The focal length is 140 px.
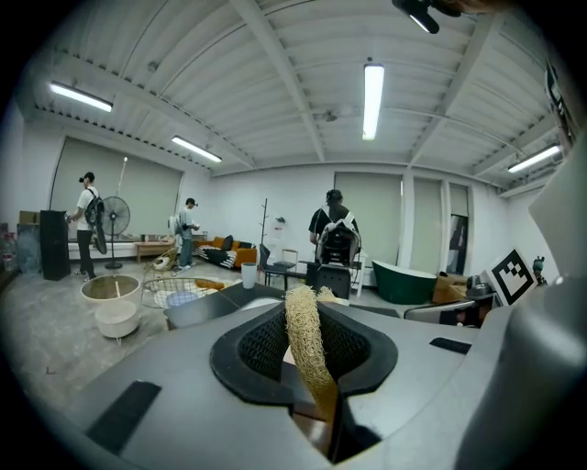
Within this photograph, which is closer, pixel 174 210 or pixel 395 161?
pixel 395 161

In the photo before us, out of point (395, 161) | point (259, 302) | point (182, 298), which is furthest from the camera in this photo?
point (395, 161)

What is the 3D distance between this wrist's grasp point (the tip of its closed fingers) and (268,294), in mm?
612

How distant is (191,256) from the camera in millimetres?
2723

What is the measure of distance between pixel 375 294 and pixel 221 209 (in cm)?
472.6

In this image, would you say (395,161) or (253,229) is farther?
(253,229)

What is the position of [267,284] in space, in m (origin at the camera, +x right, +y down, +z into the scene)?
(-0.593, 0.944, 2.505)

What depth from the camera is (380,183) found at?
2847 millimetres

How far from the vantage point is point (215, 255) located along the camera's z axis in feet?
10.456

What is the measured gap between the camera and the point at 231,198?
3.929 meters

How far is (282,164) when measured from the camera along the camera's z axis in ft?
10.699

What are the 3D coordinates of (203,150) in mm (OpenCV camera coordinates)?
(-1974, -1742, 2275)

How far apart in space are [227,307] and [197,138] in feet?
11.925

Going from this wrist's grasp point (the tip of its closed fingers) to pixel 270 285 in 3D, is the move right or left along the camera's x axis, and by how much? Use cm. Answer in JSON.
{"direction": "left", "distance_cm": 54.7}

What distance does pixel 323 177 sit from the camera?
316.0cm

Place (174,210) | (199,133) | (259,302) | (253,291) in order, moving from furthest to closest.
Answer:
(174,210), (199,133), (253,291), (259,302)

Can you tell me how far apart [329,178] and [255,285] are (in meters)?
3.038

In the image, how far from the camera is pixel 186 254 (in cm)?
258.3

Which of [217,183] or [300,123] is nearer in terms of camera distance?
[300,123]

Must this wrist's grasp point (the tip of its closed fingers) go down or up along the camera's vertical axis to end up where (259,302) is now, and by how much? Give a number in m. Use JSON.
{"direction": "down", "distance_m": 0.247}

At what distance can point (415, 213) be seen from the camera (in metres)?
2.545

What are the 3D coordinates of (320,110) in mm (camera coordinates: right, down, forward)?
(318, -1811, 1620)

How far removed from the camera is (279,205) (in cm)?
344.0

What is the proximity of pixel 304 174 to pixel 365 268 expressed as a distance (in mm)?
2610

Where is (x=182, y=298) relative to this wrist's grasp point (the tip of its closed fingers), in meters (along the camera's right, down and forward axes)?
(-0.861, 0.423, 0.684)

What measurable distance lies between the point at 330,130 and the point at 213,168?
3977 millimetres

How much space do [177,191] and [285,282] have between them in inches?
166.06
